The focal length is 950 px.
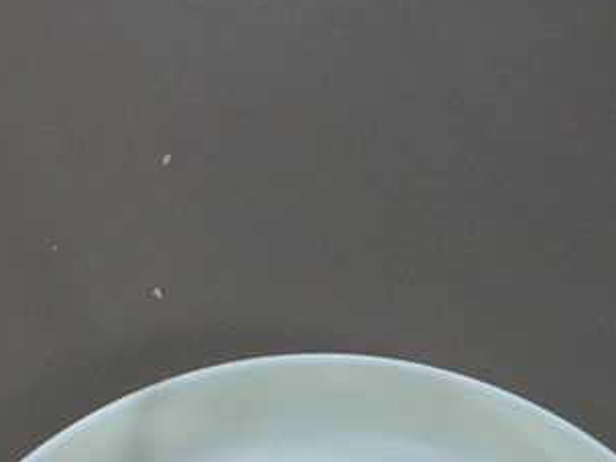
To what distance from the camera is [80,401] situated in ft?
0.65

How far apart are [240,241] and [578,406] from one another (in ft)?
0.27

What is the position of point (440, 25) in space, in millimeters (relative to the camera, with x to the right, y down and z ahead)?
(30, -48, 228)

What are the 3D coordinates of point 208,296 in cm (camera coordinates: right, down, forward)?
(-2.2, 1.4, 20.6)

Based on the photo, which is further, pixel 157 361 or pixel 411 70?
pixel 411 70

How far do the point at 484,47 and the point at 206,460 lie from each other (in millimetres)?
115

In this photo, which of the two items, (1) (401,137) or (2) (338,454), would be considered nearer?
(2) (338,454)

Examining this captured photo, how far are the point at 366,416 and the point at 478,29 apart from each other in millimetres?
95

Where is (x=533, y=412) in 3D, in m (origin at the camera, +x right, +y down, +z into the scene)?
(0.046, 0.037, 0.193)

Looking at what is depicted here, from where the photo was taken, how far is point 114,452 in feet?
0.61

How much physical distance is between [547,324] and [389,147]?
0.05 metres

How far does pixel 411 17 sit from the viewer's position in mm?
228

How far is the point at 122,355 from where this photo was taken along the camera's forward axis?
0.20m

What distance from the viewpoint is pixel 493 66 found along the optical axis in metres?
0.23

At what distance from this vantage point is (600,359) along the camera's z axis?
0.21 metres

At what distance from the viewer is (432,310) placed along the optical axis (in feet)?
0.69

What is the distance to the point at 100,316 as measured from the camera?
203mm

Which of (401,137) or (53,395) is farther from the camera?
(401,137)

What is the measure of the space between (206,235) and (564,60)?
0.09 metres

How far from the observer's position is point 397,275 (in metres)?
0.21
